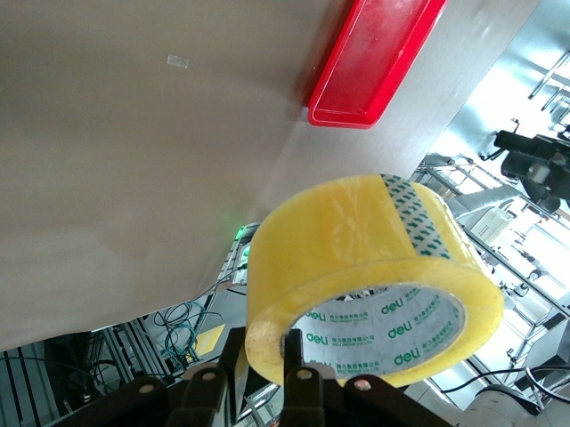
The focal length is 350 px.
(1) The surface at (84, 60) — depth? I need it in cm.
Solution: 41.2
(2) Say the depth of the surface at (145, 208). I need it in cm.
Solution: 63.1
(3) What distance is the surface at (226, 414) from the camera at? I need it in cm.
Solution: 11.8
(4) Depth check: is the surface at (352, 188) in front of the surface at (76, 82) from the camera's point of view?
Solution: yes
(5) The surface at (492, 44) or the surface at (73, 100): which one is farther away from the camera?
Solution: surface at (492, 44)
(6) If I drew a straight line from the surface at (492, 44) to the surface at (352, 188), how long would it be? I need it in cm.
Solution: 120.7
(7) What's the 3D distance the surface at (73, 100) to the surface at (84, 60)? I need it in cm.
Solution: 5.2
